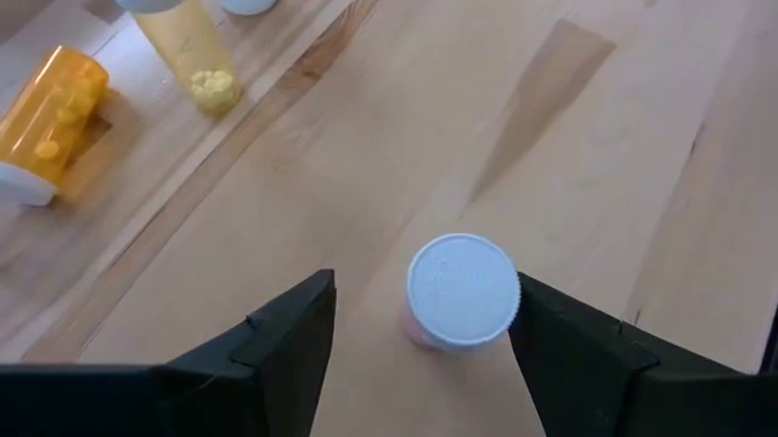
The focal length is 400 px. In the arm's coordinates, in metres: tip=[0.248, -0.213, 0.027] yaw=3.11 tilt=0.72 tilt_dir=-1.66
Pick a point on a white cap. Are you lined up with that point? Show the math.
White cap: at (463, 285)
Where the gripper would land, going straight down: (427, 290)
Error right in the picture ~ 0.004 m
Error up in the picture ~ -0.003 m
Picture right, in the arm's axes = (cos(yaw), sin(yaw)) = (cos(3.11), sin(3.11)) = (-1.000, 0.032)
Picture up, in the arm's axes = (-sin(yaw), cos(yaw)) = (-0.032, -1.000)
Move = error right * picture right + error up * picture up = 0.004 * (-1.000, 0.032) + (-0.003) * (-0.032, -1.000) = (-0.004, 0.003) m
New position = tip + move = (0.248, -0.213) + (-0.004, 0.003) = (0.244, -0.210) m
Distance to move = sqrt((-0.004)**2 + 0.003**2) = 0.005 m
Lined up (within 0.02 m)? 0.005 < 0.02, so yes
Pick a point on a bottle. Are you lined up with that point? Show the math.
Bottle: at (174, 22)
Where the gripper would land, going straight down: (427, 290)
Error right in the picture ~ -0.082 m
Error up in the picture ~ 0.084 m
Picture right, in the arm's axes = (cos(yaw), sin(yaw)) = (cos(3.11), sin(3.11)) = (-1.000, 0.032)
Picture up, in the arm's axes = (-sin(yaw), cos(yaw)) = (-0.032, -1.000)
Move = error right * picture right + error up * picture up = -0.082 * (-1.000, 0.032) + 0.084 * (-0.032, -1.000) = (0.079, -0.087) m
New position = tip + move = (0.248, -0.213) + (0.079, -0.087) = (0.327, -0.300) m
Distance to move = sqrt(0.079**2 + (-0.087)**2) = 0.118 m
Lined up (within 0.02 m)? 0.118 >= 0.02, so no
